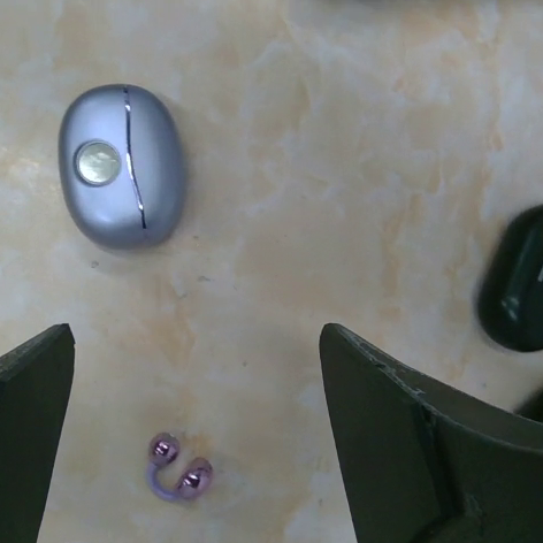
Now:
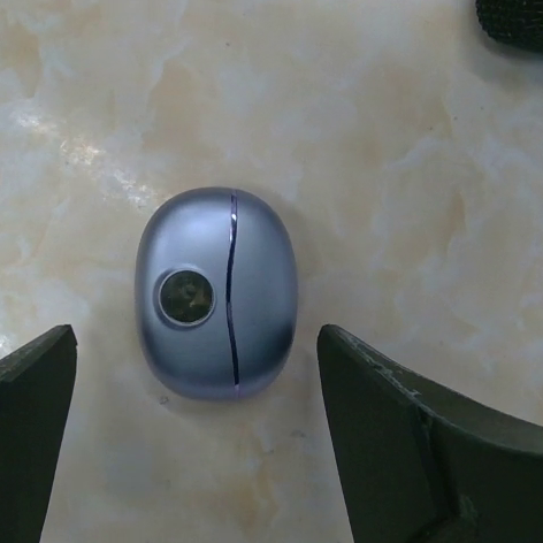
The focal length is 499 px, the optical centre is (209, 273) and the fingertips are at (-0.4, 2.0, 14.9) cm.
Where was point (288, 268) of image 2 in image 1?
[176, 144]
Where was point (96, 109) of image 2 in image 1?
[12, 42]
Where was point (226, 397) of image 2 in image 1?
[138, 240]
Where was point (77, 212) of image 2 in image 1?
[7, 123]
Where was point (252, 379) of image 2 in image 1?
[156, 222]
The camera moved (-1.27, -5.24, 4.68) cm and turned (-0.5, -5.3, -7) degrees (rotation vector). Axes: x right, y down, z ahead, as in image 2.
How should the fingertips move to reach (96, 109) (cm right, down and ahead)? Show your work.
In image 1: (12, 42)
Lens distortion: small
Without the rotation = (12, 42) rotated by (0.5, 5.3, 7) degrees = (92, 24)
Parallax in y = 24 - 109 = -85 px
Pixels from centre = 24 - 273 = -249 px
Depth = (focal length · move down - pixels from centre · move ahead) / parallax = (499 · (-5.24) - (-249) · 4.68) / (-85) = (-2614.76 - (-1165.32)) / (-85) = -1449.44 / (-85) = 17.1 cm
Right of the camera = (x - centre x) · depth / focal length = (96 - 209) · 17.1 / 499 = -3.9 cm
Down from the camera = (y - centre y) · depth / focal length = (109 - 273) · 17.1 / 499 = -5.6 cm
Offset = (right, down, depth) - fingertips = (-3.9, -5.6, 17.1) - (-0.4, 2.0, 14.9) = (-3.5, -7.6, 2.2) cm
Would closing now pinch that exact spot? no
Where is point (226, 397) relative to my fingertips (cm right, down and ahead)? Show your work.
In image 1: (138, 240)
Lens distortion: small
Without the rotation = (138, 240) rotated by (0.5, 5.3, 7) degrees = (189, 230)
Parallax in y = 230 - 397 = -167 px
Pixels from centre = 230 - 273 = -43 px
Depth = (focal length · move down - pixels from centre · move ahead) / parallax = (499 · (-5.24) - (-43) · 4.68) / (-167) = (-2614.76 - (-201.24)) / (-167) = -2413.52 / (-167) = 14.5 cm
Right of the camera = (x - centre x) · depth / focal length = (226 - 209) · 14.5 / 499 = 0.5 cm
Down from the camera = (y - centre y) · depth / focal length = (397 - 273) · 14.5 / 499 = 3.6 cm
Offset = (right, down, depth) - fingertips = (0.5, 3.6, 14.5) - (-0.4, 2.0, 14.9) = (0.9, 1.6, -0.4) cm
Would closing now pinch that exact spot? yes
